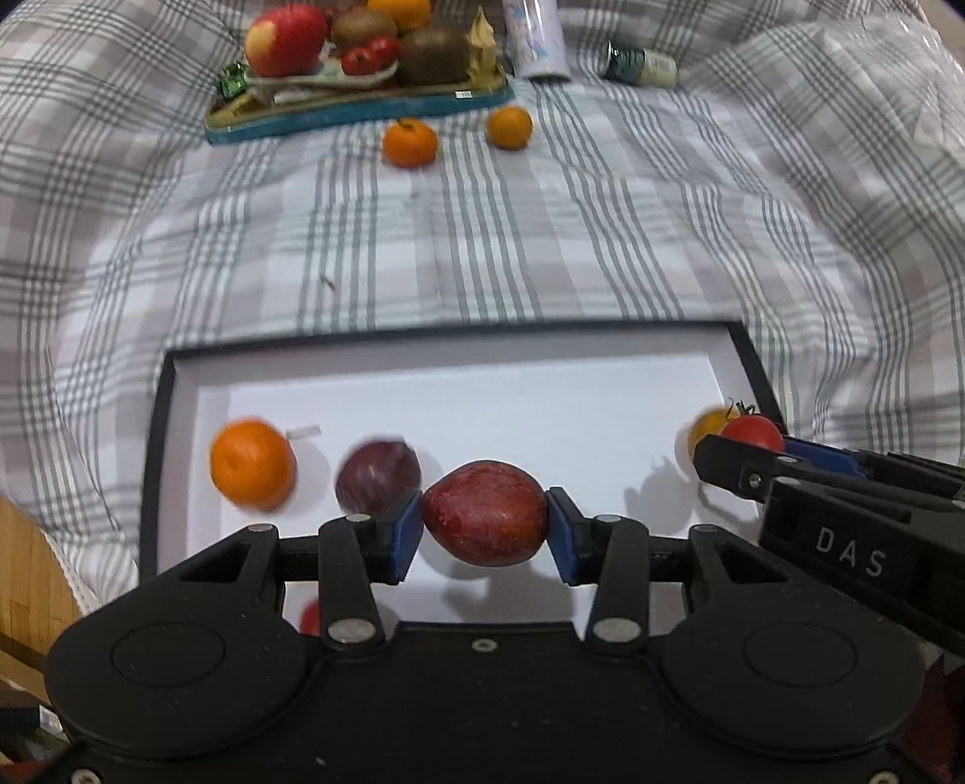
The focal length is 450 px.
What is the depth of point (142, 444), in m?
0.206
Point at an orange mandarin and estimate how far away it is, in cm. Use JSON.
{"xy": [253, 464], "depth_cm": 17.9}
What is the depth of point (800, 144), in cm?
36.2
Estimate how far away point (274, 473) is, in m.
0.185
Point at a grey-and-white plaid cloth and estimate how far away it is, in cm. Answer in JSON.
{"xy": [543, 240], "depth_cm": 30.0}
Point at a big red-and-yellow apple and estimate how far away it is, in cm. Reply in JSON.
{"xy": [283, 40], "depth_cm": 26.2}
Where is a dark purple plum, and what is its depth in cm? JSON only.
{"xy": [377, 476], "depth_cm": 18.9}
